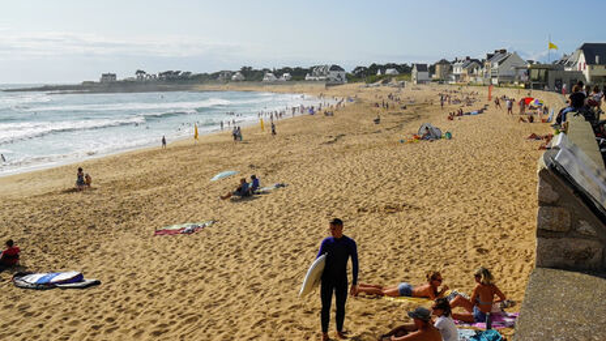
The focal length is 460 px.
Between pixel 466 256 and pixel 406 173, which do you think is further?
pixel 406 173

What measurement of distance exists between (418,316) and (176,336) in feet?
11.4

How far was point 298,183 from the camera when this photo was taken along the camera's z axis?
15.4 metres

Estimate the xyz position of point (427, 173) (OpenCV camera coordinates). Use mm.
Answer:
(3892, 80, 14308)

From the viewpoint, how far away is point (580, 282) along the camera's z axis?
3.79 m

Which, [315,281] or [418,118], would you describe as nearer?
[315,281]

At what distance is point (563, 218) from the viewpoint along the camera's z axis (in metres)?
4.08

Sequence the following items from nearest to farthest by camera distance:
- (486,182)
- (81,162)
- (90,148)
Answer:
1. (486,182)
2. (81,162)
3. (90,148)

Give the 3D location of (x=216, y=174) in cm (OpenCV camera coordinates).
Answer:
(-370, 16, 1991)

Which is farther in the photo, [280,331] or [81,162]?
[81,162]

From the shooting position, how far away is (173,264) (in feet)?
30.5

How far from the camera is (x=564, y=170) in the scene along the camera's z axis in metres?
4.12

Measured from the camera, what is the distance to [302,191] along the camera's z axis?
1415 cm

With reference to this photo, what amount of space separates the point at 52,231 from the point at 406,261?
9853 mm

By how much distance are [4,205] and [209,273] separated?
11261 millimetres

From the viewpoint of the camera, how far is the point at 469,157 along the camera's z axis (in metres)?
16.0

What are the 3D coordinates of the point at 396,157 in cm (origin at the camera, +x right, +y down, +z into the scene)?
(359, -50, 1763)

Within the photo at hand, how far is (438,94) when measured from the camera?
6705 centimetres

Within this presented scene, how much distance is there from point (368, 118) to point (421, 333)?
3874cm

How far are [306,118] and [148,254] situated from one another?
37949mm

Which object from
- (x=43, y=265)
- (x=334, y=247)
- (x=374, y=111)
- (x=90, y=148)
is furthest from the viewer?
(x=374, y=111)

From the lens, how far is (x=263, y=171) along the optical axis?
62.5 feet

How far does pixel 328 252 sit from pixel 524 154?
1249cm
